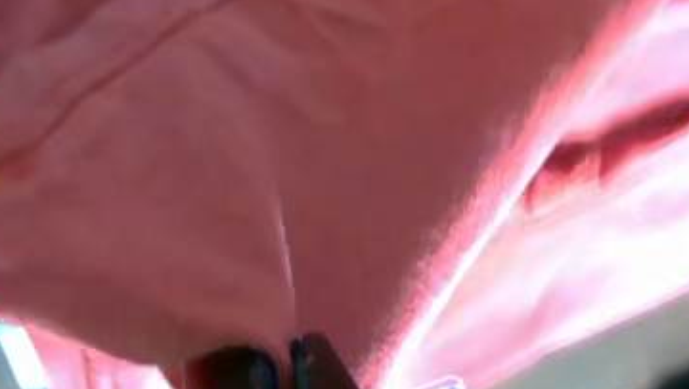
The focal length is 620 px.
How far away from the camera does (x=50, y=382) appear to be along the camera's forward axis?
0.239m

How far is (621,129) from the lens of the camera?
34.1 centimetres

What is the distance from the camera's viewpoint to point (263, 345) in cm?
8.7

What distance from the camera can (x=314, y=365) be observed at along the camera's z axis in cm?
8.1

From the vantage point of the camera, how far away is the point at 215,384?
7.5cm
